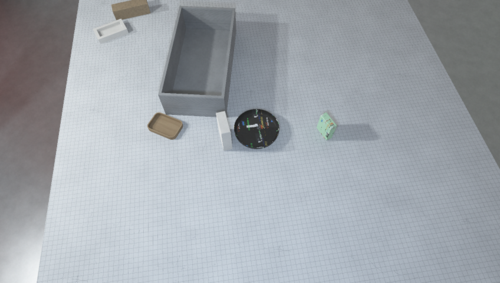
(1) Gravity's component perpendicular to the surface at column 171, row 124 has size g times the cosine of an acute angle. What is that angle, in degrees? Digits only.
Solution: 0
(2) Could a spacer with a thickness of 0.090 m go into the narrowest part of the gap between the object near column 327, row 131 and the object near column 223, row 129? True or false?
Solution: True.
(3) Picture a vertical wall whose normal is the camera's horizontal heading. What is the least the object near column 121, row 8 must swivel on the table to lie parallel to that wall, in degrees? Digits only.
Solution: 18
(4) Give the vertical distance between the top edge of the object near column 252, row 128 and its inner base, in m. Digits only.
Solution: 0.014
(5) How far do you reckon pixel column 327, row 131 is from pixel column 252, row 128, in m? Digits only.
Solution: 0.165
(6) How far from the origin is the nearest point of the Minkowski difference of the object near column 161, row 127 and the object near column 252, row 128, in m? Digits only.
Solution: 0.117
